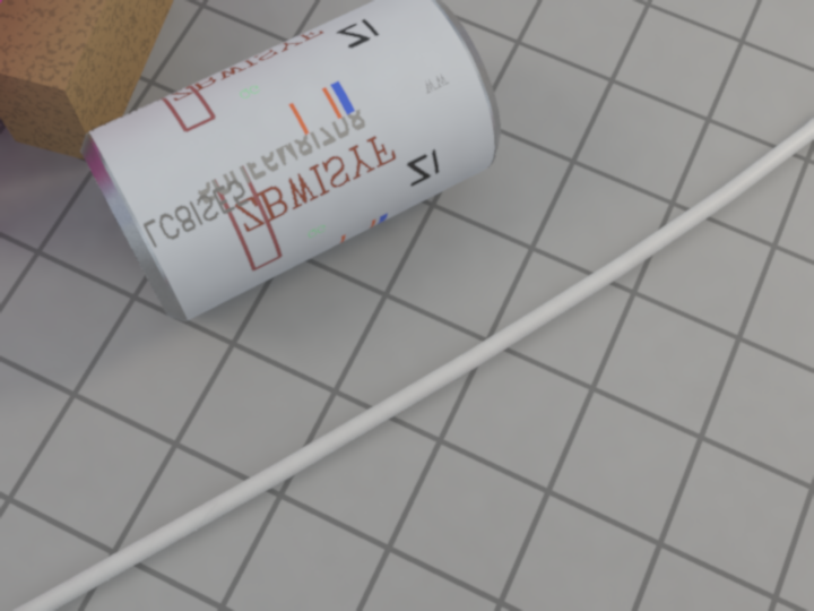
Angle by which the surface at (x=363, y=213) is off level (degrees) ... 82
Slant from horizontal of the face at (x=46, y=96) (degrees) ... 90
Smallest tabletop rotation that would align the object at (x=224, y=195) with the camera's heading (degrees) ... 57
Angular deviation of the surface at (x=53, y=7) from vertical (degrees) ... 90
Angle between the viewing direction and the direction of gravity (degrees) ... 22
